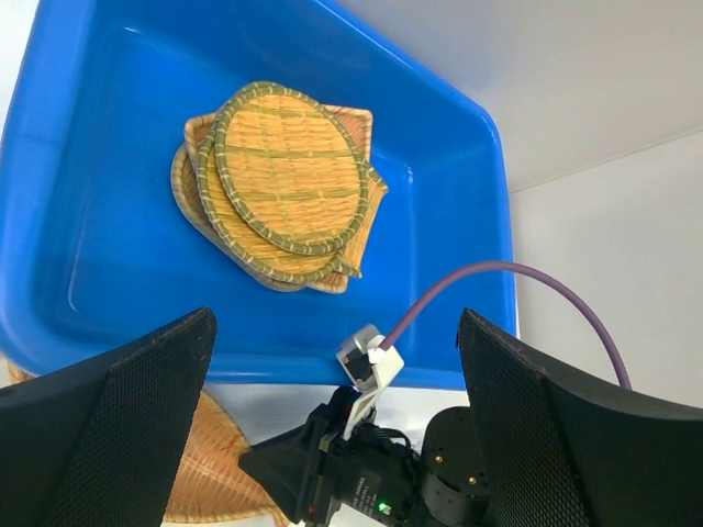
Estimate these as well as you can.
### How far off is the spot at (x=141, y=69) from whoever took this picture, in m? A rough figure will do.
0.43m

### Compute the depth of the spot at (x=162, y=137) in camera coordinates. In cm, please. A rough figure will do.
43cm

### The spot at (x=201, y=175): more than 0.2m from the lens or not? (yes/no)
Yes

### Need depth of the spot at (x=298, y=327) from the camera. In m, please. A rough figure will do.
0.50m

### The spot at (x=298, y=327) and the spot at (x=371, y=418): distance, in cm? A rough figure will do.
17cm

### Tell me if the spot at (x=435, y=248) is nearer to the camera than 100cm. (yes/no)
Yes

